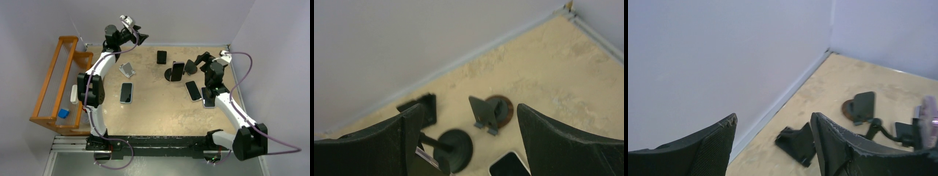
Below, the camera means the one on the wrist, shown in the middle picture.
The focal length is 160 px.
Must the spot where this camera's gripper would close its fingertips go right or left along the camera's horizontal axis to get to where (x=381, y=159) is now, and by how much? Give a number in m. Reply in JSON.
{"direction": "left", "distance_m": 0.044}

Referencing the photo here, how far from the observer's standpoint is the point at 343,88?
56.6 centimetres

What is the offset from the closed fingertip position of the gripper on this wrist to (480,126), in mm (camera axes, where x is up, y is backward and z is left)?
(-77, -259, -23)

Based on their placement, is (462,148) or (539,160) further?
(462,148)

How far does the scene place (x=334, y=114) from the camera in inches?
26.00

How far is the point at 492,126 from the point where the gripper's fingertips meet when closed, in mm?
245

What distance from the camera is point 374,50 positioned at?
18.94 inches

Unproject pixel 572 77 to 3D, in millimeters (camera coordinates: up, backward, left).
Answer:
(33, -378, -242)

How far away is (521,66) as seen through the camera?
0.454 meters

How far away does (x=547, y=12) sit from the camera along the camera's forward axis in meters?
0.518

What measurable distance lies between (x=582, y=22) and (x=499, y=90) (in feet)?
1.027

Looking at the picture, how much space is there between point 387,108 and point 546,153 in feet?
2.144

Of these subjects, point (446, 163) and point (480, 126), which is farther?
point (480, 126)

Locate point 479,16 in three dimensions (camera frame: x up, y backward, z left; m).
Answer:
(0.223, -0.473, -0.021)

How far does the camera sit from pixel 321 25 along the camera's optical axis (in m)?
0.396

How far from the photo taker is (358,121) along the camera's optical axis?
67.3cm

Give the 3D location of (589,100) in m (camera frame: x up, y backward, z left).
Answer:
(-0.021, -0.338, -0.253)

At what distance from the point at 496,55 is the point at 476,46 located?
0.086 meters

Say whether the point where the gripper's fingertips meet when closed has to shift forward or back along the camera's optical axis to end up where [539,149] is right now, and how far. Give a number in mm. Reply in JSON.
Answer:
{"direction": "back", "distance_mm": 48}

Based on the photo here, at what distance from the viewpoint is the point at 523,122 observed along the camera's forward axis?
0.439ft

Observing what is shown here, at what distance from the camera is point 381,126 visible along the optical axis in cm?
9.0

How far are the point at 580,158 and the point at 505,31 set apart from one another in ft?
1.739

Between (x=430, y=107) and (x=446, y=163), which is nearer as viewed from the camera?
(x=446, y=163)

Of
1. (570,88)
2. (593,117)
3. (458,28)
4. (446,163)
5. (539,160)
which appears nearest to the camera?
(539,160)

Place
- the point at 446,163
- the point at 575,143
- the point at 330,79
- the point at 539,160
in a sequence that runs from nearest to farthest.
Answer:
the point at 575,143, the point at 539,160, the point at 446,163, the point at 330,79

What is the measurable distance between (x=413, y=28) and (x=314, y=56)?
0.956 feet

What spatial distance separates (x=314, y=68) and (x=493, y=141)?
57.4 centimetres
